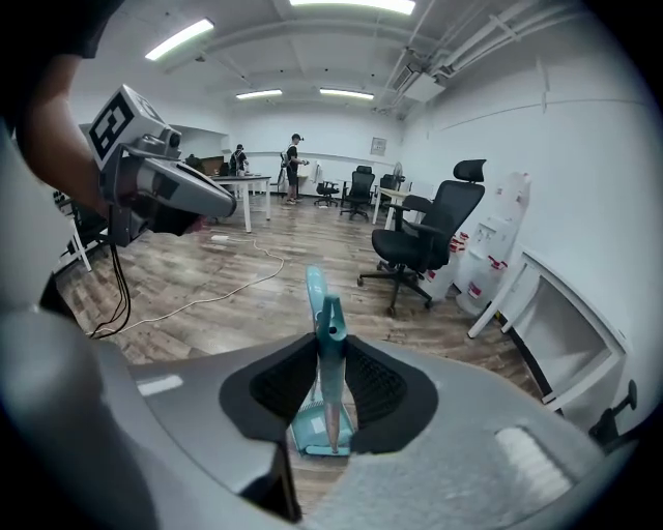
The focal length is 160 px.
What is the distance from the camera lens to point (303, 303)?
110.1cm

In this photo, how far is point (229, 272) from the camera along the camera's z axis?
1274mm

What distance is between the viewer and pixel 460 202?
2.866ft

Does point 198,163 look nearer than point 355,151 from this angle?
Yes

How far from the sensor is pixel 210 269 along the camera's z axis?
1261 millimetres

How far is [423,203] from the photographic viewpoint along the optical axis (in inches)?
65.50

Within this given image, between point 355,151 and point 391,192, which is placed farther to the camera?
point 355,151

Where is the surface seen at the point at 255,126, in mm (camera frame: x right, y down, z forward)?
(-2422, -4329, 3758)

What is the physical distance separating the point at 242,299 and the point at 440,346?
1438mm

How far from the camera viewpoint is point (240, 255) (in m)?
1.541

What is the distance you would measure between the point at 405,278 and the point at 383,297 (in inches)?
9.83

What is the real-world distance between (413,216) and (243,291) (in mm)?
3514

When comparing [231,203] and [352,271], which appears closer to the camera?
[231,203]

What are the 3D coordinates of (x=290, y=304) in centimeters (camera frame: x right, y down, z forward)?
(-29.2, 30.5, 107.7)

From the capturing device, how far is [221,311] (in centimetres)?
91.7

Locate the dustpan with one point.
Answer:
(311, 433)

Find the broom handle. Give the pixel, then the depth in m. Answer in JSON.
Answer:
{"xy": [328, 357], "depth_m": 0.099}

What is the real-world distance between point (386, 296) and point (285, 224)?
196.8cm

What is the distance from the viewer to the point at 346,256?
5.873 feet
